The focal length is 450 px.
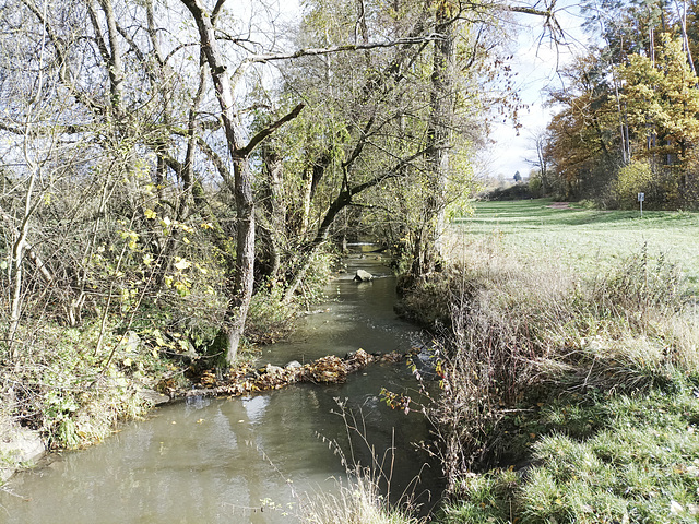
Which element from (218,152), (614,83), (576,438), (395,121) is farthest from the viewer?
(614,83)

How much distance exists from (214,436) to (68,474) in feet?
5.73

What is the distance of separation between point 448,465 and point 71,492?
4149 mm

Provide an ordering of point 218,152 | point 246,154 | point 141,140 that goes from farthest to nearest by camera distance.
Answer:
1. point 218,152
2. point 246,154
3. point 141,140

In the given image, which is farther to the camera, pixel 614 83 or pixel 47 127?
pixel 614 83

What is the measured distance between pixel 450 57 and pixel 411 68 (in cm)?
113

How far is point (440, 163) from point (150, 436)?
30.0 feet

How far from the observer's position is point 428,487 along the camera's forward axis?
5.04 m

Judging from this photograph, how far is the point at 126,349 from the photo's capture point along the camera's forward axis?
606 cm

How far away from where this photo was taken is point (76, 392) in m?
5.78

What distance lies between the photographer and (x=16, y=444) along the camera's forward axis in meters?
5.29

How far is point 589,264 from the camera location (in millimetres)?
10594

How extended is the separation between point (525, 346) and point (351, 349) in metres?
4.51

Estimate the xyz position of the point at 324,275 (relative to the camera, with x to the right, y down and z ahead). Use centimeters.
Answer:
(-71, 39, 1278)

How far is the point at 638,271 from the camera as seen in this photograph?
22.4 feet

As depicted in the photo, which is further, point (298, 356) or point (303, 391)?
point (298, 356)

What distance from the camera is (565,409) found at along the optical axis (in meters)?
5.05

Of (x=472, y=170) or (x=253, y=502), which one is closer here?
(x=253, y=502)

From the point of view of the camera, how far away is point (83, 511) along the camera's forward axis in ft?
15.2

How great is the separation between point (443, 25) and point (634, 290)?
7309mm

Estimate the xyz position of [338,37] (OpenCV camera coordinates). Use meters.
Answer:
(-0.31, -6.04, 11.98)

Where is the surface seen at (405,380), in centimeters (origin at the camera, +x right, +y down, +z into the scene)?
(101, 213, 800)

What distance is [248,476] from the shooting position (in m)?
5.26
